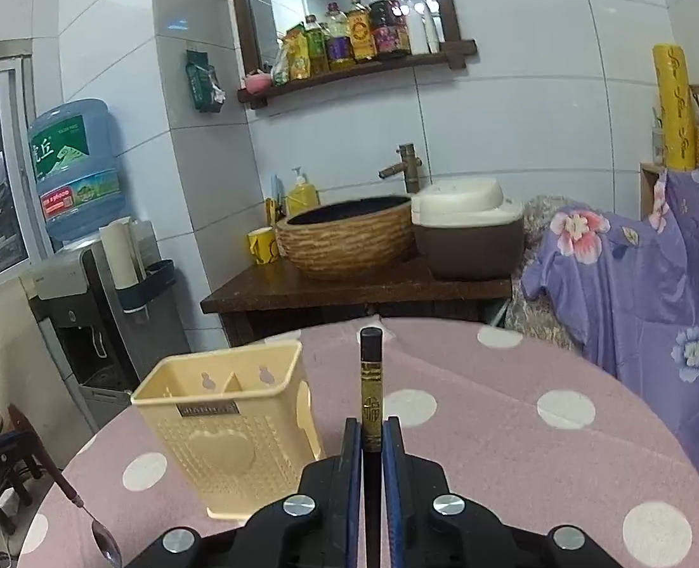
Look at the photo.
the black chopstick at (371, 402) depth (from camera):
11 cm
the holder at (231, 428) depth (from camera):
27 cm
the spot at (651, 377) depth (from camera):
60 cm
the spot at (209, 508) depth (from camera):
32 cm
the spot at (96, 496) depth (from camera):
36 cm
